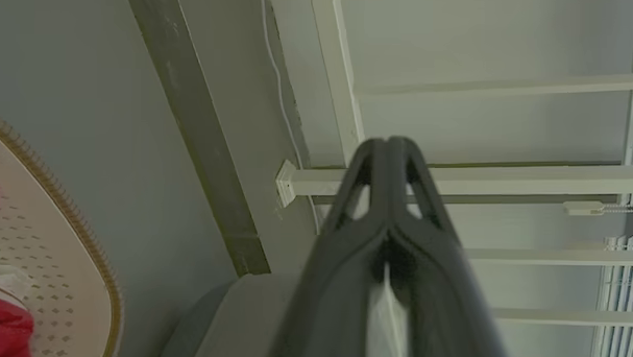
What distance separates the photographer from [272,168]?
3.344 ft

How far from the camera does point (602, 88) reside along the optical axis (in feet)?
2.492

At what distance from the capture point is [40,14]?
1.900 ft

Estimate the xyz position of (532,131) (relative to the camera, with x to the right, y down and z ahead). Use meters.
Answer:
(0.428, -0.093, 0.969)

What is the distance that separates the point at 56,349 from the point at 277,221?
57.2 centimetres

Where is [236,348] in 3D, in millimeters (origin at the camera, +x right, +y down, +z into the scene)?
(-102, 217, 692)

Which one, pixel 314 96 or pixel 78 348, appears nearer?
pixel 78 348

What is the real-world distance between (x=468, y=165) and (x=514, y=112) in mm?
157

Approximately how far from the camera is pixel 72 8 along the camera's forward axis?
2.037ft

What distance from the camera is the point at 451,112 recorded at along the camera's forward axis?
3.238 feet

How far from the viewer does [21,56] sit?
1.833ft

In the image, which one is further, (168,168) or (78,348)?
(168,168)

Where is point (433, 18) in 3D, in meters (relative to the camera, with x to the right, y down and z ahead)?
(0.224, -0.308, 0.938)

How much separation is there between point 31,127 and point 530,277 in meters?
1.012

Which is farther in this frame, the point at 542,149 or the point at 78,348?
the point at 542,149

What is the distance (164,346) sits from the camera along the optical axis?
0.801 meters

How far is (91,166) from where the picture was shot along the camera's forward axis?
658 mm

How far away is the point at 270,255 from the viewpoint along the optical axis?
1007mm

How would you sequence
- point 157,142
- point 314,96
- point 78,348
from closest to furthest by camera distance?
point 78,348, point 157,142, point 314,96

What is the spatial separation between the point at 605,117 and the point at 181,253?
802 millimetres

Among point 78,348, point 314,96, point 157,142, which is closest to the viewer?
point 78,348

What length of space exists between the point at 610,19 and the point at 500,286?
634 millimetres

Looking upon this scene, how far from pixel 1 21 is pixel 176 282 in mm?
453
